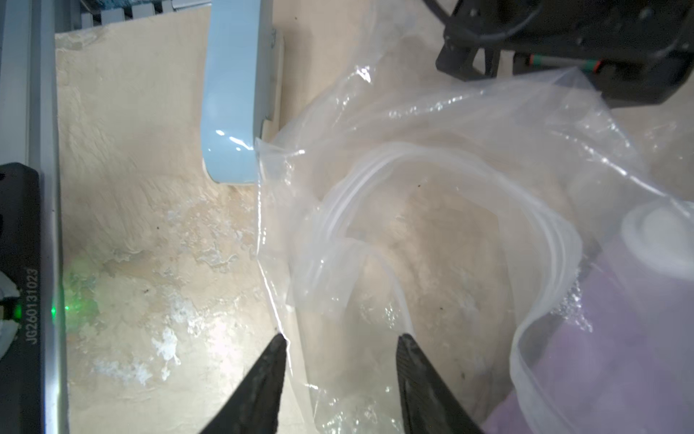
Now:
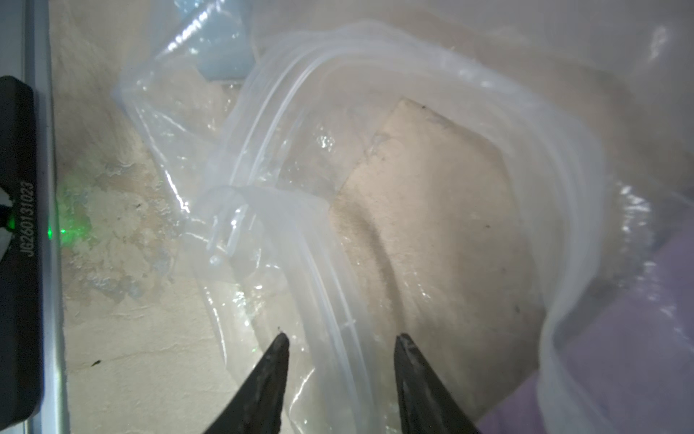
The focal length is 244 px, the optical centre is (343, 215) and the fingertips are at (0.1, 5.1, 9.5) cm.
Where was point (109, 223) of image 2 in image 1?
[117, 308]
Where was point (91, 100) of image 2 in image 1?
[100, 187]
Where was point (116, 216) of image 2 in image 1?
[124, 301]
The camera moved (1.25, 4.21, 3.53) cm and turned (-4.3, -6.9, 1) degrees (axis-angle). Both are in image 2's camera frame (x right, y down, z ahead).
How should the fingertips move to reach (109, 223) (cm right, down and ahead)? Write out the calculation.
In image 1: (117, 308)
Lens distortion: small
Without the rotation = (117, 308) rotated by (4.3, 6.9, -1) degrees = (172, 283)
Shift in x = 172 - 109 = 63 px
Pixels from centre = 172 - 343 = -171 px
Depth = (focal length * move right - pixels from centre * move ahead) / shift = (244 * 1.25 - (-171) * 3.53) / 63 = (305 - (-603.63)) / 63 = 908.63 / 63 = 14.4 cm
Right of the camera = (x - centre x) * depth / focal length = (109 - 343) * 14.4 / 244 = -13.8 cm
Down from the camera = (y - centre y) * depth / focal length = (223 - 215) * 14.4 / 244 = 0.5 cm
Offset = (right, down, depth) - fingertips = (-13.8, 0.5, 14.4) - (0.1, 5.1, 9.5) = (-13.9, -4.6, 4.9) cm
Would the fingertips close on that exact spot? no
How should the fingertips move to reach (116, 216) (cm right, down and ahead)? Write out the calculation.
In image 1: (124, 301)
Lens distortion: small
Without the rotation = (124, 301) rotated by (4.3, 6.9, -1) degrees = (177, 277)
Shift in x = 177 - 116 = 61 px
Pixels from centre = 177 - 343 = -166 px
Depth = (focal length * move right - pixels from centre * move ahead) / shift = (244 * 1.25 - (-166) * 3.53) / 61 = (305 - (-585.98)) / 61 = 890.98 / 61 = 14.6 cm
Right of the camera = (x - centre x) * depth / focal length = (116 - 343) * 14.6 / 244 = -13.6 cm
Down from the camera = (y - centre y) * depth / focal length = (216 - 215) * 14.6 / 244 = 0.1 cm
Offset = (right, down, depth) - fingertips = (-13.6, 0.1, 14.6) - (0.1, 5.1, 9.5) = (-13.7, -5.0, 5.1) cm
Would the fingertips close on that exact spot? no
